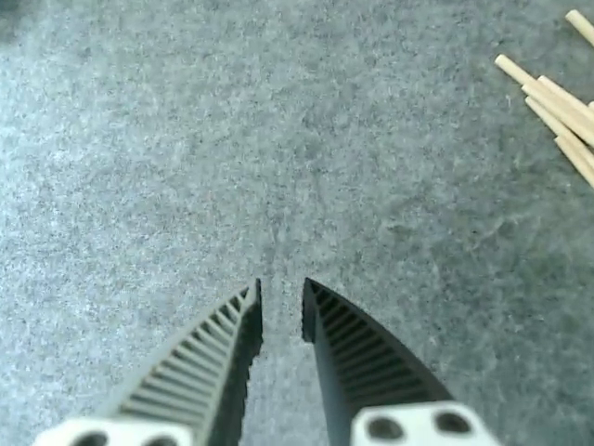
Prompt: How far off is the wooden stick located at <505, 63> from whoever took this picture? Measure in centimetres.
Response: 22.5 centimeters

